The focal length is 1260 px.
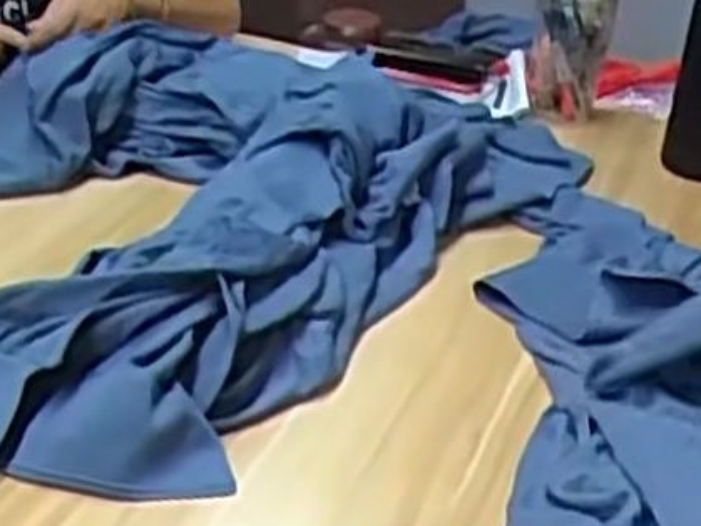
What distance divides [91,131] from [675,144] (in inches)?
25.25

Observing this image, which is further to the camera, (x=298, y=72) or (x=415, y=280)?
(x=298, y=72)

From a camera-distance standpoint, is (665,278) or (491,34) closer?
(665,278)

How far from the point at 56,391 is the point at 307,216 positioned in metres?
0.288

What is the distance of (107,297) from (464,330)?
0.314 meters

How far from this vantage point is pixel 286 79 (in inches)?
47.69

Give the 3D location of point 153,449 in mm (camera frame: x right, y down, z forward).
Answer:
(-127, 120, 809)

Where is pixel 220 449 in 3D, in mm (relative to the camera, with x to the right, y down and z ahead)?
(-86, 123, 829)

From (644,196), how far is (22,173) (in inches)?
25.41

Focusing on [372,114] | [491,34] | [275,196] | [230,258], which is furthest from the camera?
[491,34]

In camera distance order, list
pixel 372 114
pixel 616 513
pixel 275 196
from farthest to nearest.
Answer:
pixel 372 114 > pixel 275 196 > pixel 616 513

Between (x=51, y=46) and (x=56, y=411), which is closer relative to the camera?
(x=56, y=411)

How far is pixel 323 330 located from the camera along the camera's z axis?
0.944 m

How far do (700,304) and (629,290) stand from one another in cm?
17.5

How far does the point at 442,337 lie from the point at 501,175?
255 mm

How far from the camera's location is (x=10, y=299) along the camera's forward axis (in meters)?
0.853

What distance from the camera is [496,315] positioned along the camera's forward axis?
104.2 cm

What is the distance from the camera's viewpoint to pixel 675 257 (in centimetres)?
108.0

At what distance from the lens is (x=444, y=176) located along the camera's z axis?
3.755ft

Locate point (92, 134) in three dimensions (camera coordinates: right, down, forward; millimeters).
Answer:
(-238, -119, 1157)

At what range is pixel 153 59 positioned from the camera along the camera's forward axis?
1197mm

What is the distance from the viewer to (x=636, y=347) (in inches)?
34.19

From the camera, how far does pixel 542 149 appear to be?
129.3 centimetres
